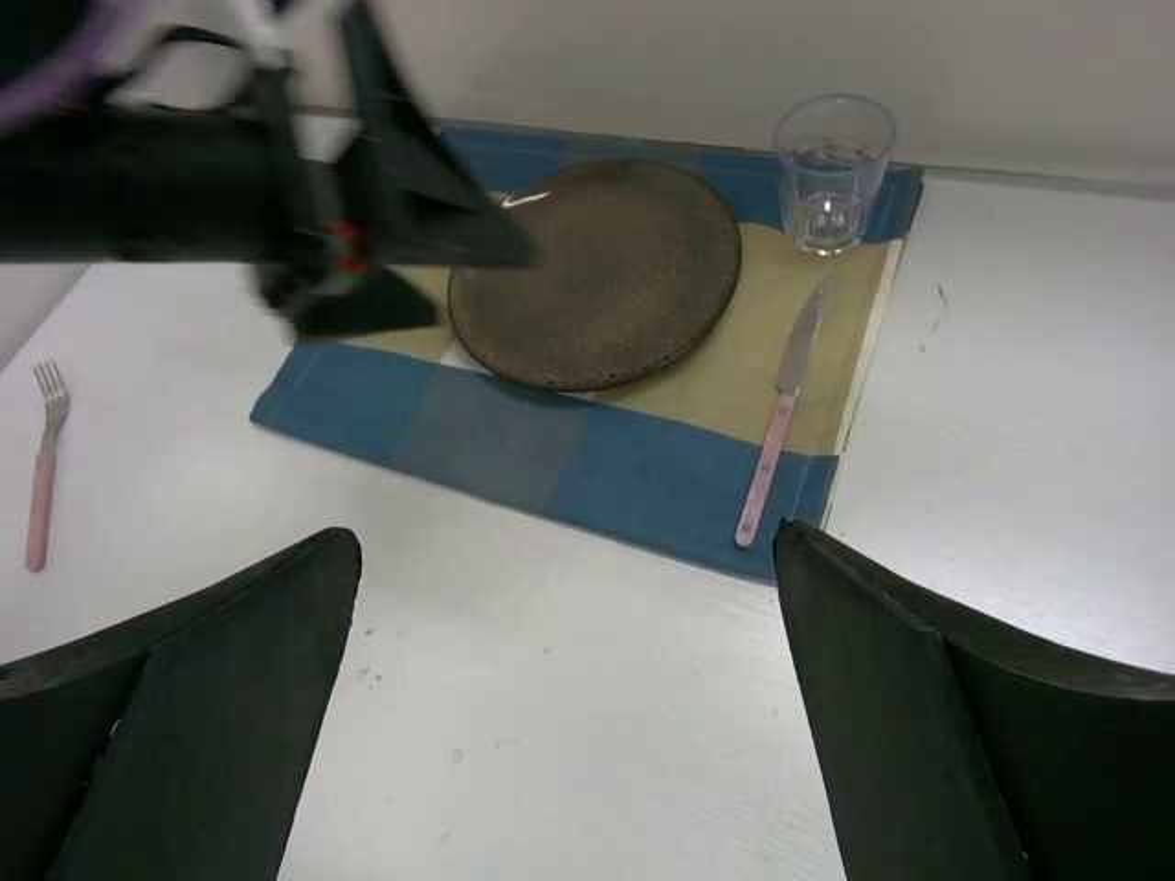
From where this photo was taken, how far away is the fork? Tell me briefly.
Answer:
Close to 68.9 cm.
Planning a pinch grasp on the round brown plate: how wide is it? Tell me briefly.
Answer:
roughly 24.1 cm
